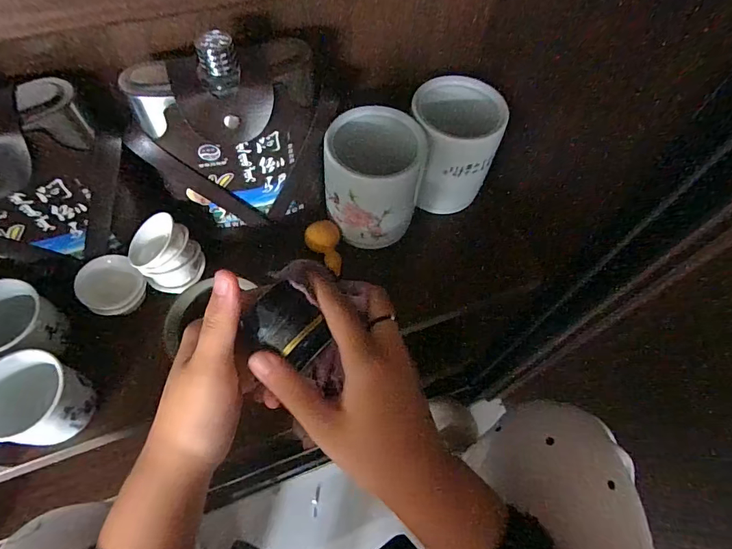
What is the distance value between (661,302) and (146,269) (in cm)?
45.9

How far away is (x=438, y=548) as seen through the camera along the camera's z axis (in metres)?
0.228

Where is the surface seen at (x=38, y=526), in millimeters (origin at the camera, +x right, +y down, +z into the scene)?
(-218, 168, 283)

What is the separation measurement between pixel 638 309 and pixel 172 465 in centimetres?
39.3

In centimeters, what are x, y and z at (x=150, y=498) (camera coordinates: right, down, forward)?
(-11.2, 11.7, 22.1)

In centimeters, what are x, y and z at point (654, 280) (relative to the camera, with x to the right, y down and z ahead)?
(24.8, 0.5, 36.5)

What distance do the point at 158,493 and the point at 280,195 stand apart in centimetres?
28.7

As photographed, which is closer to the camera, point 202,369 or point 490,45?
point 202,369

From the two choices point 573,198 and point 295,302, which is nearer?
point 295,302

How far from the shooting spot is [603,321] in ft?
1.386

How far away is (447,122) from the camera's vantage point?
16.61 inches

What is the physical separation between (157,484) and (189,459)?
1.9cm

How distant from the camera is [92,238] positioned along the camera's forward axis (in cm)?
39.5

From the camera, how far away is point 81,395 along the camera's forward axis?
35.4cm

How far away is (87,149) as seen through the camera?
33.5 centimetres

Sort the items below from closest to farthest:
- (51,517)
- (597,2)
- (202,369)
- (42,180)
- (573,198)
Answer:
(202,369) < (51,517) < (42,180) < (597,2) < (573,198)

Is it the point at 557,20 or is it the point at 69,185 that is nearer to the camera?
the point at 69,185

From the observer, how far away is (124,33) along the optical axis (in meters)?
0.329

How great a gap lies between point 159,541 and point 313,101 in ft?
1.111

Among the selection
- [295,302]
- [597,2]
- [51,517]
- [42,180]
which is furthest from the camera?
[597,2]

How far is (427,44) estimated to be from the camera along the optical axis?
43.0 cm

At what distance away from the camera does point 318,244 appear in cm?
44.6

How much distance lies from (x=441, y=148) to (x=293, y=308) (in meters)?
0.254
